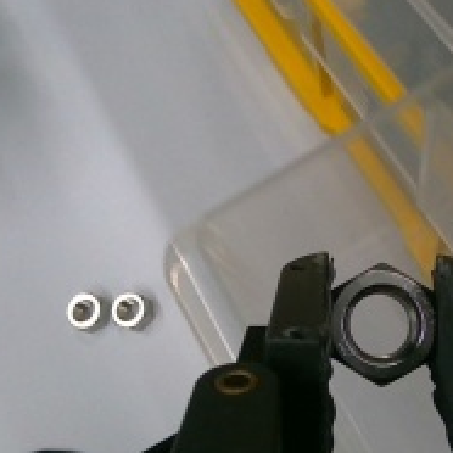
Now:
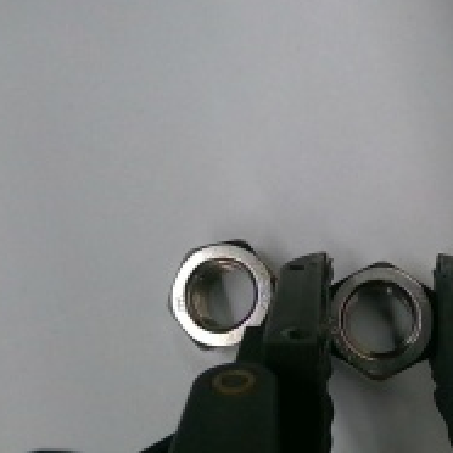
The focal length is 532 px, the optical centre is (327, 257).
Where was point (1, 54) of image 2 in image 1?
out of view
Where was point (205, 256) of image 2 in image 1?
[76, 299]
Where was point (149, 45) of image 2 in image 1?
[48, 230]
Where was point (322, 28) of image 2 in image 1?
[109, 211]
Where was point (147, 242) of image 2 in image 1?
[58, 301]
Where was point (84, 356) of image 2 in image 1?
[42, 345]
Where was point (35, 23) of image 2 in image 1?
[3, 231]
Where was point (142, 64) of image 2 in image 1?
[46, 238]
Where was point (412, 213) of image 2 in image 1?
[147, 269]
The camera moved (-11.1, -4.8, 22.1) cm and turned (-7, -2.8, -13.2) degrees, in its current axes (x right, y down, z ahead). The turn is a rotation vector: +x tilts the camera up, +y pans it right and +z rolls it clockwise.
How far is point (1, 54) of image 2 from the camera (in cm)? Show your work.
In image 1: out of view, so can't triangulate
Depth ≈ 13.5 cm
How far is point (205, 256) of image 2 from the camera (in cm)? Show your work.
In image 1: (76, 299)
Lens distortion: small
Without the rotation = (76, 299) rotated by (7, 2.8, 13.2) degrees = (110, 180)
Parallax in x = 110 - 205 = -95 px
Pixels from centre = 110 - 327 = -217 px
Depth = (focal length · move right - pixels from centre · move ahead) / parallax = (532 · (-11.1) - (-217) · 22.1) / (-95) = (-5905.2 - (-4795.7)) / (-95) = -1109.5 / (-95) = 11.7 cm
